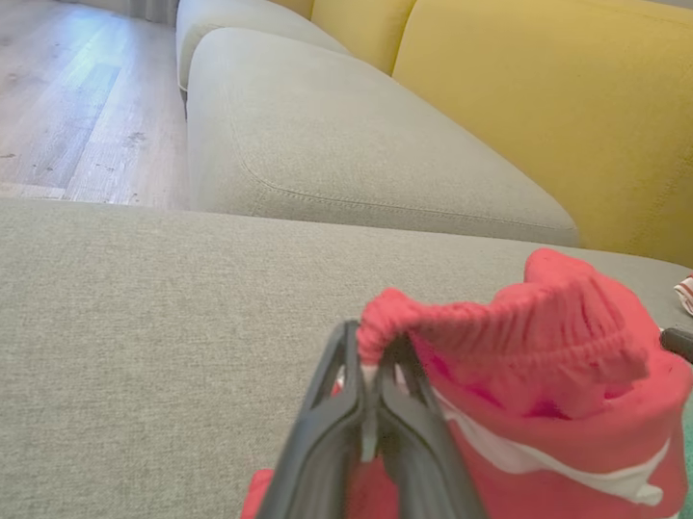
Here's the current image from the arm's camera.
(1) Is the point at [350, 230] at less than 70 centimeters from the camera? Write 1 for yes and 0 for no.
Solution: 1
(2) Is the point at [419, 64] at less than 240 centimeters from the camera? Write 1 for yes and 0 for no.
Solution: 1
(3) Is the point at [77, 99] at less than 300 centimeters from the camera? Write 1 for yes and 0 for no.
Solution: 1
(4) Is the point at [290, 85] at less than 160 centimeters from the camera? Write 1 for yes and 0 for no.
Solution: 1
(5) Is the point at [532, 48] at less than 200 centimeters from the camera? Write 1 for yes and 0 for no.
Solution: 1
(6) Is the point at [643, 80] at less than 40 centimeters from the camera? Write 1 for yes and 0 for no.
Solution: 0
